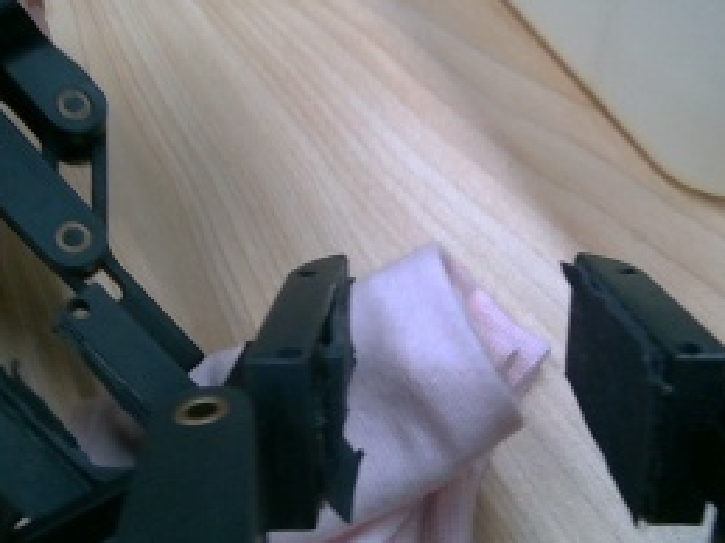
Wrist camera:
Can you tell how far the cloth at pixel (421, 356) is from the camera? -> About 11.4 cm from the camera.
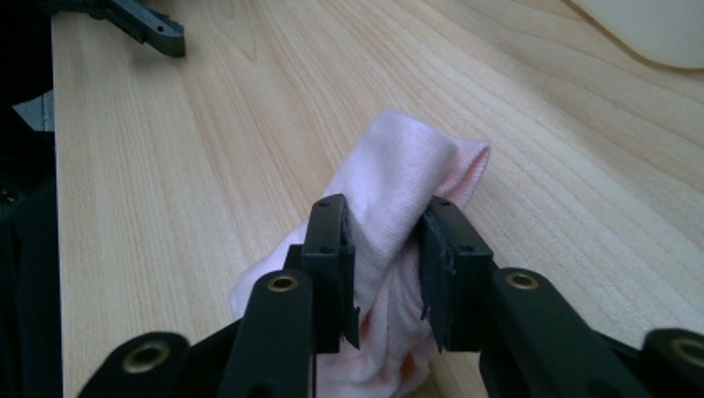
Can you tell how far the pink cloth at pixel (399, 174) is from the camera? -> About 9.1 cm from the camera.
